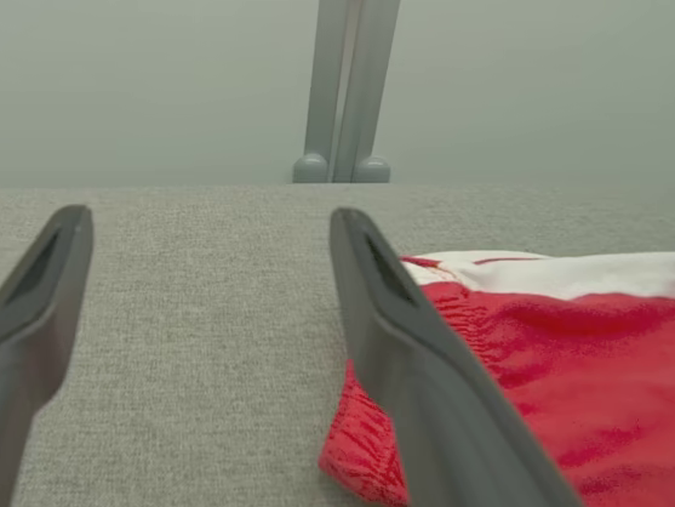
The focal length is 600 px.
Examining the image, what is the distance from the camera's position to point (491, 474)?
0.07 metres

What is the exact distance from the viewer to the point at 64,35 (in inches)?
21.22

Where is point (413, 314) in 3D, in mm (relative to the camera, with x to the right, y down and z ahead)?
(10, 8, 88)

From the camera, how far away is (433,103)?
0.68 metres

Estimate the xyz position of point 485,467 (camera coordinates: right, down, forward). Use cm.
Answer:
(1.5, 2.3, 7.1)

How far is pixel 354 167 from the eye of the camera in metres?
0.70

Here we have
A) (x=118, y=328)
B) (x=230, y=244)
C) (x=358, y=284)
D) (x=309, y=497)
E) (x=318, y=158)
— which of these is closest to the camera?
(x=358, y=284)

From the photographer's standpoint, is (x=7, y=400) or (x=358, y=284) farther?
(x=358, y=284)

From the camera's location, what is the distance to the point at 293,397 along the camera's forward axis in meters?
0.22

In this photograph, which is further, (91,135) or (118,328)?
(91,135)

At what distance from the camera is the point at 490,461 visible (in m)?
0.07

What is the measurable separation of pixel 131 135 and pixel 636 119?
0.57 meters

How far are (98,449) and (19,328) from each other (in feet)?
0.45

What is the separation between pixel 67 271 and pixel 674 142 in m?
0.82

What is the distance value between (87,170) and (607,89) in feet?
1.90

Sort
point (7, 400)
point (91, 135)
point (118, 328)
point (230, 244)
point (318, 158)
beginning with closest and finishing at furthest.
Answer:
point (7, 400) < point (118, 328) < point (230, 244) < point (91, 135) < point (318, 158)

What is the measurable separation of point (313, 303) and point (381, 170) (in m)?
0.46

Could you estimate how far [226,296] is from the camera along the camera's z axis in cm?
26.1

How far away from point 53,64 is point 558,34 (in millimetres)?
522

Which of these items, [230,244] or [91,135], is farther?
[91,135]

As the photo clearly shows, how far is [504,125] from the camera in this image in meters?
0.71

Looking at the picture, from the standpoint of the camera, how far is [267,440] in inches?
8.04

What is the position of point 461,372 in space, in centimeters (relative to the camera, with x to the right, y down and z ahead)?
(1.5, 1.4, 8.1)
